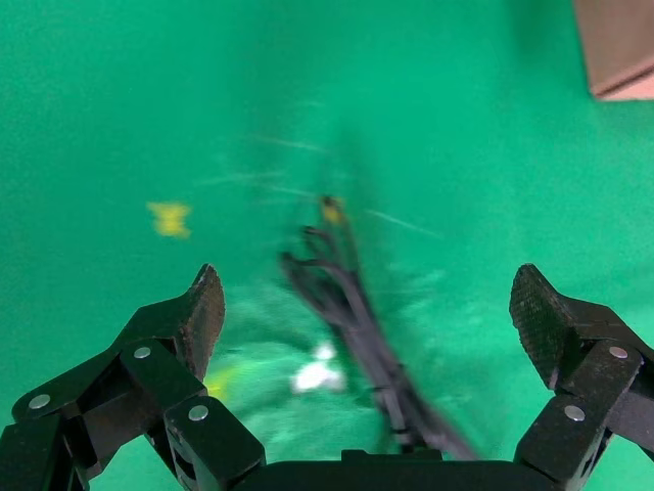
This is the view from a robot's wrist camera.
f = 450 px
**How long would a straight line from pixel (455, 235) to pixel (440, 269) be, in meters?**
0.018 meters

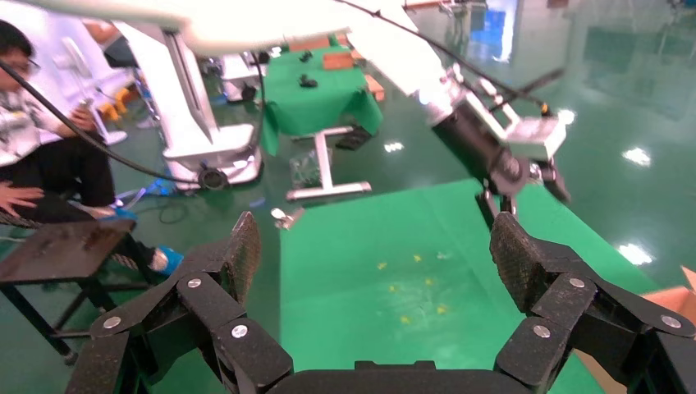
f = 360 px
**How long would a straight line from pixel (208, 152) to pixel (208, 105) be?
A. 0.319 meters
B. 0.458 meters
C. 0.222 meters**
A

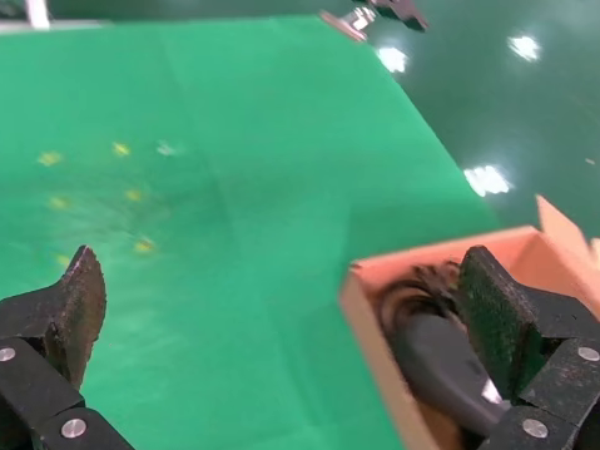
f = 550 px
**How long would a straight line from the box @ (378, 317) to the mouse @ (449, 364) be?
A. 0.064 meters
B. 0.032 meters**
A

